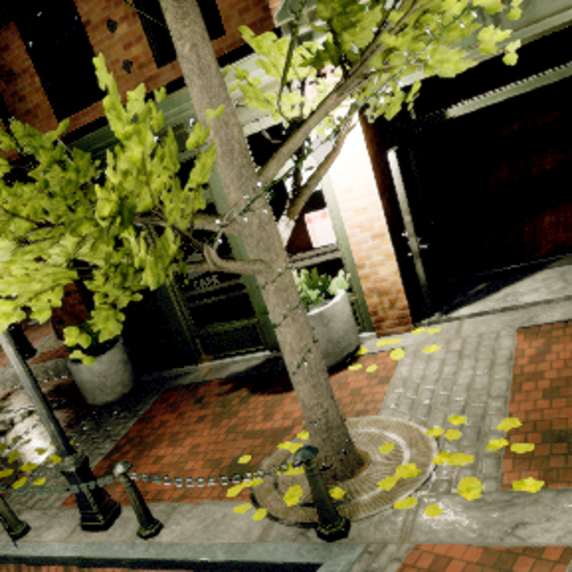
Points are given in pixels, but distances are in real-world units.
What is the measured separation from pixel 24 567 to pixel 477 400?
5217mm

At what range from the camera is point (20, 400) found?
12.0m

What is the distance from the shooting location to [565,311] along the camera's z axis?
807cm

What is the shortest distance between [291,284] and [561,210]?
24.1 feet

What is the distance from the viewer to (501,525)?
4.88 metres

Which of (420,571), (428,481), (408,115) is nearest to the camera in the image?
(420,571)

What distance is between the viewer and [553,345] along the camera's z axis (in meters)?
7.43

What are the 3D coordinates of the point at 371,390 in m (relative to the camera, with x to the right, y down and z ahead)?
(0.96, 1.29, 7.69)

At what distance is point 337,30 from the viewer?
4030mm

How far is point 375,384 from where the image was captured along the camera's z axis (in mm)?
7811

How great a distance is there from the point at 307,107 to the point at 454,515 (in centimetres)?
390

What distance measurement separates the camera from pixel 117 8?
8668mm

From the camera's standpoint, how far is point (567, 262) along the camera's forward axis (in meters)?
9.19

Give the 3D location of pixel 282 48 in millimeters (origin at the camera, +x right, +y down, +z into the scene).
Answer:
(-125, -2211, 6885)

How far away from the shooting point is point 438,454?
5991 mm

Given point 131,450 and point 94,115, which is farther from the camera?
point 94,115

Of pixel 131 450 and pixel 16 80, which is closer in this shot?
pixel 131 450

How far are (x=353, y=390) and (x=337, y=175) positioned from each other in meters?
2.66

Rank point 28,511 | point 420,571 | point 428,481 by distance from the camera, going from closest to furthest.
1. point 420,571
2. point 428,481
3. point 28,511

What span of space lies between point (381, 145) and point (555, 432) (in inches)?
173

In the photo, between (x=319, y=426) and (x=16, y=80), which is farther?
(x=16, y=80)

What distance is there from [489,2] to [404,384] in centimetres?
450

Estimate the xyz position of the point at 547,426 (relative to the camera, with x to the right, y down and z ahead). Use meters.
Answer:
(2.26, 1.31, 6.01)
